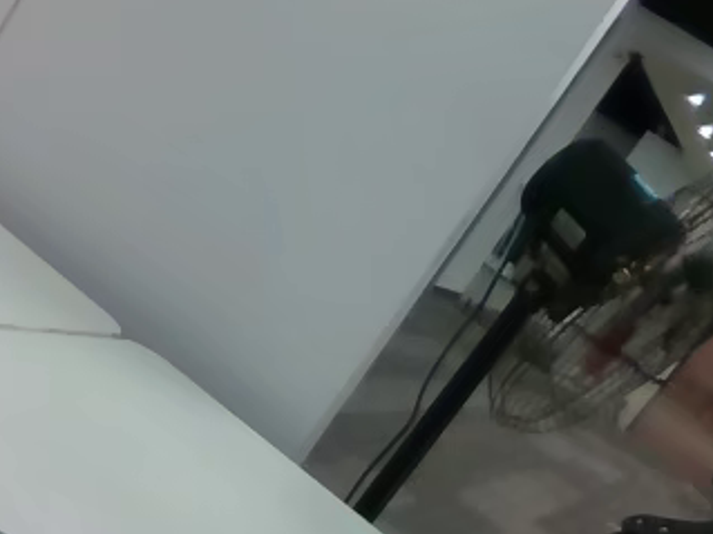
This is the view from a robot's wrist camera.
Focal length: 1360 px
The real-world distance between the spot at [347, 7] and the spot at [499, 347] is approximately 977mm.
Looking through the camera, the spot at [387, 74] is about 977mm away.
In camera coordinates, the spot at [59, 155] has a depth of 1043mm.
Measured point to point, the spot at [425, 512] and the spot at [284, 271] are 2130mm apart.
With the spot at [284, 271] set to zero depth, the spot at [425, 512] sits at 2048mm.
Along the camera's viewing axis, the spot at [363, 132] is 981mm out.
